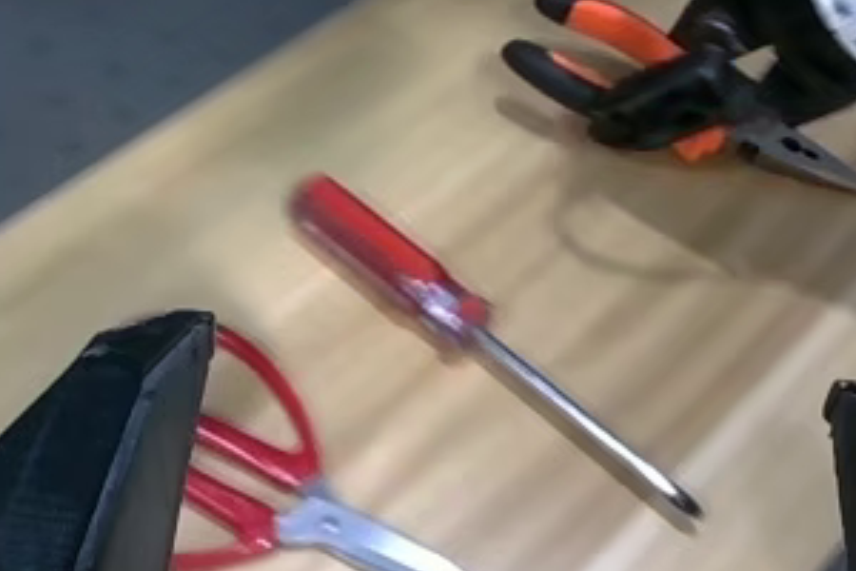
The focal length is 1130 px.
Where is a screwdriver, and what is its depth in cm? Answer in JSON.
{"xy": [338, 224], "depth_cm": 40.7}
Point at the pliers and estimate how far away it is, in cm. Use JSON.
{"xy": [686, 104], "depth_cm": 38.5}
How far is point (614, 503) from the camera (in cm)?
35.7
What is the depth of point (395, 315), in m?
0.401
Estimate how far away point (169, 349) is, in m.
0.111
